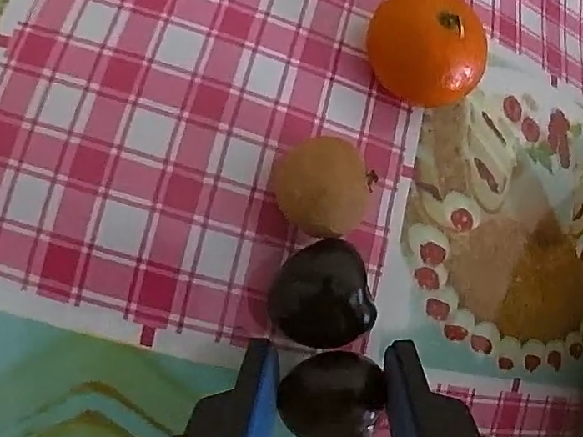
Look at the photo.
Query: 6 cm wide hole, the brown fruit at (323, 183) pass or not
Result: yes
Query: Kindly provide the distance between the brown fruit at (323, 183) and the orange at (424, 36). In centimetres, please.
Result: approximately 5.2 cm
